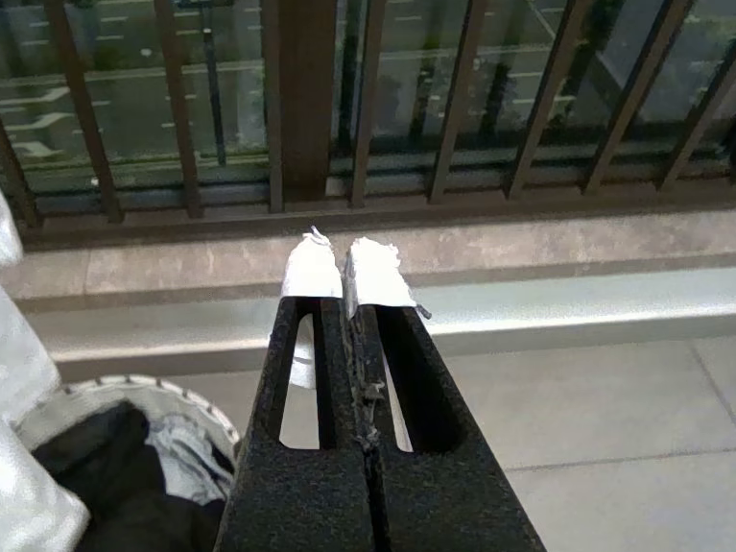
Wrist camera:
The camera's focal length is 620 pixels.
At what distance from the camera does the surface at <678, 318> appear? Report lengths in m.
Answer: 1.265 m
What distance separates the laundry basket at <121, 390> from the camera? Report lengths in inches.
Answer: 30.2 in
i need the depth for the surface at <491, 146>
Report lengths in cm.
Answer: 108.7 cm
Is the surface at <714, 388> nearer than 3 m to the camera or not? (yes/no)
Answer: yes
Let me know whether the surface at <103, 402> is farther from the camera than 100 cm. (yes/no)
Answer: no
